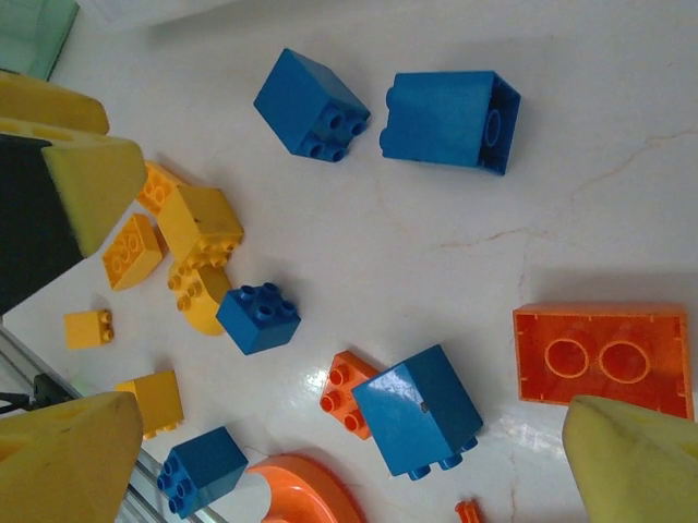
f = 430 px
- Would you agree or disagree with calling it a mistake to say the orange brick at (614, 351) is right of the gripper from the camera's view?
- disagree
- Would a robot be mistaken if it reported that the yellow brick at (88, 329) appears right of the bigger blue lego at (422, 418) in the camera image?
- yes
- In the camera's view, which way would the yellow brick at (88, 329) need to slide to line up with the orange brick at (614, 351): right or left?
- right
